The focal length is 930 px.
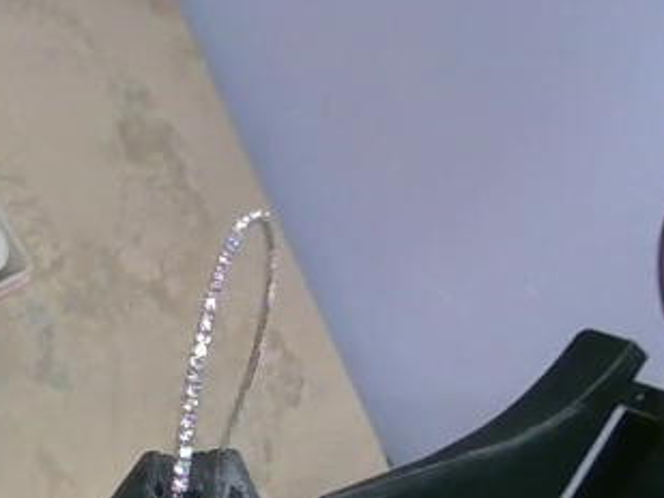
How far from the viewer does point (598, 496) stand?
269 millimetres

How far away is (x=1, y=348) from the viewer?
1.671 feet

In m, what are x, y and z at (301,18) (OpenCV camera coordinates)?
(-0.032, -0.219, 0.899)

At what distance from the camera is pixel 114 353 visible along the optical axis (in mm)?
588

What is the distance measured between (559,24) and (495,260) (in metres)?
0.205

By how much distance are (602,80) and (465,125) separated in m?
0.119

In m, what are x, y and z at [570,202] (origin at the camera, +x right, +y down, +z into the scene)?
(0.198, -0.037, 0.806)

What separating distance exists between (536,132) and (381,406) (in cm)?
29.2

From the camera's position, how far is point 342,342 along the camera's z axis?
0.905m

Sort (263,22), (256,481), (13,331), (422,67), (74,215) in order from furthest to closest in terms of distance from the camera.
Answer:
(263,22) → (422,67) → (256,481) → (74,215) → (13,331)

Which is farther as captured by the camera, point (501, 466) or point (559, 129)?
point (559, 129)

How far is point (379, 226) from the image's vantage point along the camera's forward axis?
88.2cm

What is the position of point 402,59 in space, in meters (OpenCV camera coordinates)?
(0.061, -0.170, 0.859)

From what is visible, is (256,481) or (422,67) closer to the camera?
(256,481)

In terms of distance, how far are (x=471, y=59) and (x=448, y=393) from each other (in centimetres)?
30.2

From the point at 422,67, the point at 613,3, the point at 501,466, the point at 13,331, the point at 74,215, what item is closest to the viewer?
the point at 501,466

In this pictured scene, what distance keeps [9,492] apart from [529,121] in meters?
0.538

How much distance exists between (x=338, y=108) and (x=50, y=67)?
30.4cm

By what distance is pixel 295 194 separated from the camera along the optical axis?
0.916 metres

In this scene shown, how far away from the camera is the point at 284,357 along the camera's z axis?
0.765 metres

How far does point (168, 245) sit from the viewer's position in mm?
693

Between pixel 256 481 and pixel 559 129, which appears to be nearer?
pixel 256 481

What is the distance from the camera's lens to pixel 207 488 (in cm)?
12.0
